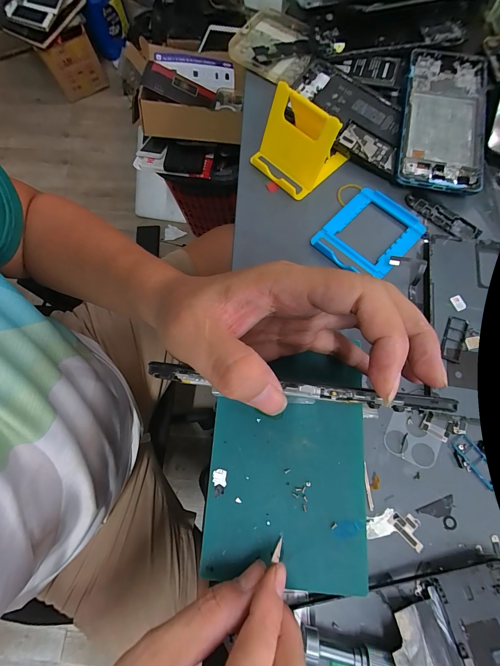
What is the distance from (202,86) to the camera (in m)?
0.760

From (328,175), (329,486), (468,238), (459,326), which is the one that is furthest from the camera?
(328,175)

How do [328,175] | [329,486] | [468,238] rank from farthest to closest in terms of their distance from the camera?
[328,175], [468,238], [329,486]

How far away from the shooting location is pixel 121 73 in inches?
52.19

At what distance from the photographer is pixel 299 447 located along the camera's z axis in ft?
0.662

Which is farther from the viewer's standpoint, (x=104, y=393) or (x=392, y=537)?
(x=104, y=393)

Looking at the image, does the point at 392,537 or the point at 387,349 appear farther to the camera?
the point at 392,537

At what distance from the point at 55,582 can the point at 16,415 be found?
33.2cm

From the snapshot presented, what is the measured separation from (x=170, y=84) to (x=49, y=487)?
2.965ft

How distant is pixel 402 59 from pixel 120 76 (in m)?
1.511

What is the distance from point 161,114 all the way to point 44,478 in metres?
0.738

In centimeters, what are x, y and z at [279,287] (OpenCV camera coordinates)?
(1.5, -2.3, 14.3)

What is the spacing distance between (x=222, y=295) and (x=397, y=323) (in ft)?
0.277

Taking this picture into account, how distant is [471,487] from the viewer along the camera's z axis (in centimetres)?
20.4

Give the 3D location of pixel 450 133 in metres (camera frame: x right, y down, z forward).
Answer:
(0.193, -0.192, 0.272)

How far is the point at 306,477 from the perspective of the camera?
0.196 metres

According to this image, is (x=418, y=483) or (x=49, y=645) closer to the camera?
(x=418, y=483)

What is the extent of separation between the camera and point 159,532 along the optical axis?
1.394 ft

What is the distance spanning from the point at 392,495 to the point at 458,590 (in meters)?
0.061

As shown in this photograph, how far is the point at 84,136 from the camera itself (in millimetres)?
1252

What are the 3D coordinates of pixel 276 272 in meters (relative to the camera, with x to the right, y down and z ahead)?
(0.014, -0.031, 0.147)

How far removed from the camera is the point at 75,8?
3.744 feet

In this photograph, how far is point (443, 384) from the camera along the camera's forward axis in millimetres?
146
